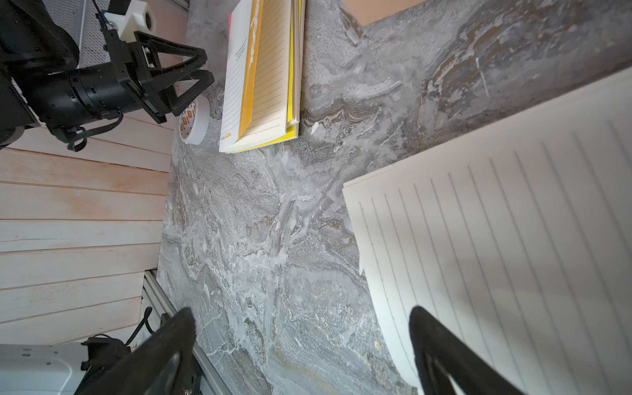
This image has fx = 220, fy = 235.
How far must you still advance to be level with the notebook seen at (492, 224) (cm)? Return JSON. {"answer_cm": 4.1}
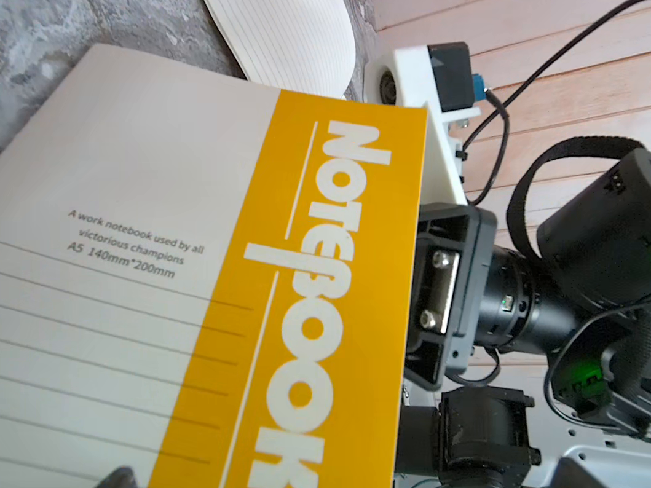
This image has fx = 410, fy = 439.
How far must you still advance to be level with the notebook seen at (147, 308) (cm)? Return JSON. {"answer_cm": 3.9}
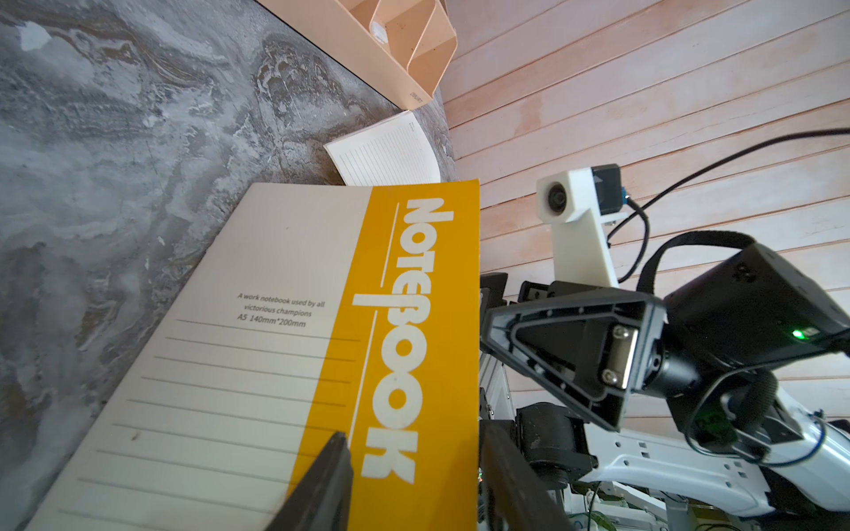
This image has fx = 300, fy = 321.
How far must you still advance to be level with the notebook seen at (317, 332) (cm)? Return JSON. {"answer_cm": 3.6}
